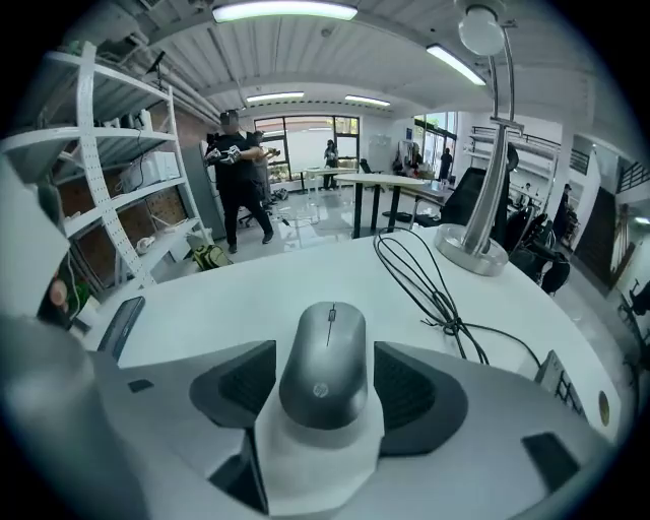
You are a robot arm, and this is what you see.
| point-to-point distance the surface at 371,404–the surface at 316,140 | 5375 mm |
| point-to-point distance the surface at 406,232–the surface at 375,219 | 1883 mm |
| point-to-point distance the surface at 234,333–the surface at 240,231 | 2814 mm |
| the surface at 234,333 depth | 150 mm |
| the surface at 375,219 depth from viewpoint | 2016 mm |
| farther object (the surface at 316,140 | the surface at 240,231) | the surface at 316,140 |
